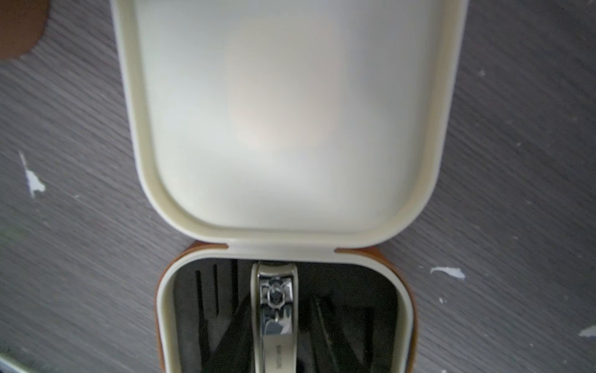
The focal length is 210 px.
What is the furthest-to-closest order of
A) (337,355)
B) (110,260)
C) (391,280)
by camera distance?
1. (110,260)
2. (391,280)
3. (337,355)

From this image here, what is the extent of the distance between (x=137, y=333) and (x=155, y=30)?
0.14 m

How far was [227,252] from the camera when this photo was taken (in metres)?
0.08

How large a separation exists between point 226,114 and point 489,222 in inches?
4.58

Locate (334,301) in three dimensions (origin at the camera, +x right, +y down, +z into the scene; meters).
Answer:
(0.019, 0.046, 0.090)

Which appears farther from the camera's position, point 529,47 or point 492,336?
point 492,336

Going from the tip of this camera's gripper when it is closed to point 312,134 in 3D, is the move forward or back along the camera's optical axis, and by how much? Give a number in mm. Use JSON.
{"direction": "back", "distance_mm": 20}

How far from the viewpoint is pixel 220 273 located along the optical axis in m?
0.09

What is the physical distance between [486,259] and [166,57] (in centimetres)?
15.3

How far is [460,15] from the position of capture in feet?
0.25

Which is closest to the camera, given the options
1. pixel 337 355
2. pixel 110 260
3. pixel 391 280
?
pixel 337 355

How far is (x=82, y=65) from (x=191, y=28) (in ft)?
0.18

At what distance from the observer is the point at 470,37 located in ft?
0.25

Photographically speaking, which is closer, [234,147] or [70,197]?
[234,147]

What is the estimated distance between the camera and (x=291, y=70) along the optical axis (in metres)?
0.07

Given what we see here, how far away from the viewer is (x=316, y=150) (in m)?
0.08

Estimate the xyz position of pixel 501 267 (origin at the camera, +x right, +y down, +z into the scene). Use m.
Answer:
(0.095, 0.034, 0.094)

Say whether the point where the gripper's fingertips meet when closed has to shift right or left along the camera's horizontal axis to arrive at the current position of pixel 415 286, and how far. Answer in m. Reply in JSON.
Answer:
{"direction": "right", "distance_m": 0.058}

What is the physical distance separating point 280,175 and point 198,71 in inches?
1.72

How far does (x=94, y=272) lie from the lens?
10.7cm

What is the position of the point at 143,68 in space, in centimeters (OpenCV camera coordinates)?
(-5.6, -4.2, 7.9)

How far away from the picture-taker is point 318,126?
7.5 centimetres

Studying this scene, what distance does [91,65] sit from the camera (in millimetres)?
85

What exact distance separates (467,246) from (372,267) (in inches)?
1.88

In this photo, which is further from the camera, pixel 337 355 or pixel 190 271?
pixel 190 271

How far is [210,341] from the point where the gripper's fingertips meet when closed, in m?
0.04

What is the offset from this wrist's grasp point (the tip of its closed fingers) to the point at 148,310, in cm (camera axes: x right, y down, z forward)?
(-7.6, 1.0, 1.5)
